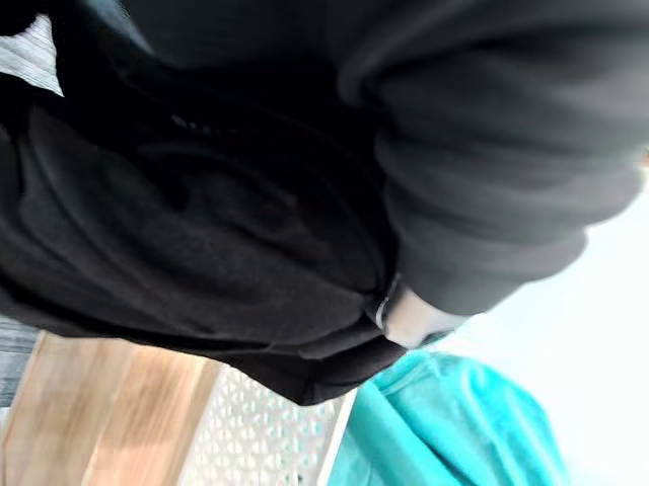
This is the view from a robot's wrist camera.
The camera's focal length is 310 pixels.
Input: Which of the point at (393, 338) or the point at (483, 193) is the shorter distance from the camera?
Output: the point at (483, 193)
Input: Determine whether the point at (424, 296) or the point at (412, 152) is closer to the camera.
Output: the point at (412, 152)
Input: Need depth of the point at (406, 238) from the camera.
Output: 8.6 cm
